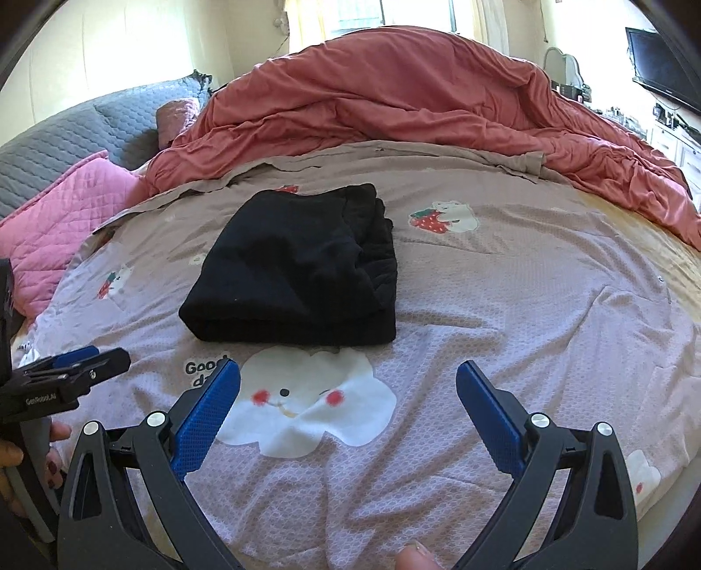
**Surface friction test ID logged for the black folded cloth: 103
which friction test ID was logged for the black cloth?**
The black cloth's friction test ID is 103.

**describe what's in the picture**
A folded black cloth lies on a bed with a printed sheet, with a bunched-up salmon cover behind it and blue-padded gripper jaws in the foreground.

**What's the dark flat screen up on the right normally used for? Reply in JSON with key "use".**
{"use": "watching TV or video"}

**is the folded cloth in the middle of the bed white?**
No, it's black.

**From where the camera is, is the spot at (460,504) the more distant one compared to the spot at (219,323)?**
No

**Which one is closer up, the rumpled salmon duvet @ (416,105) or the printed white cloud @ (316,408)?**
The nearer one is the printed white cloud.

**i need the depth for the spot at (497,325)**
7.8 inches, roughly.

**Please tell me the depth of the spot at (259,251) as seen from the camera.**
It's about 9.8 inches away.

